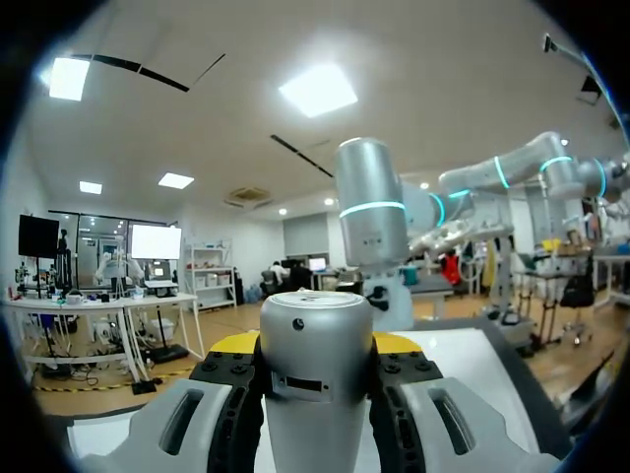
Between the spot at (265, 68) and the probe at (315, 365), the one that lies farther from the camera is the spot at (265, 68).
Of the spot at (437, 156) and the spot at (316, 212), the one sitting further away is the spot at (316, 212).
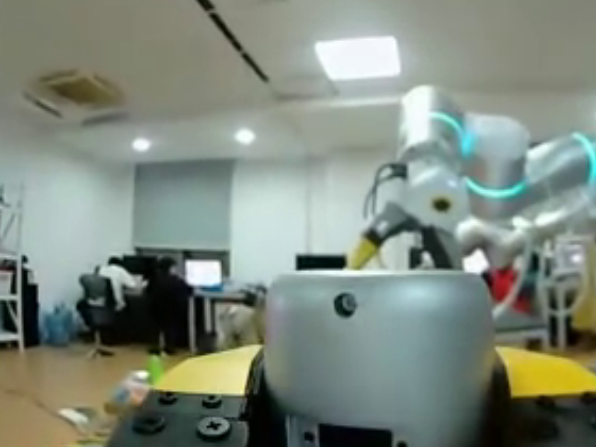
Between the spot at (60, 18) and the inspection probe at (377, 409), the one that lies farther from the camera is the spot at (60, 18).
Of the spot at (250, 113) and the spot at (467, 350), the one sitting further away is the spot at (250, 113).
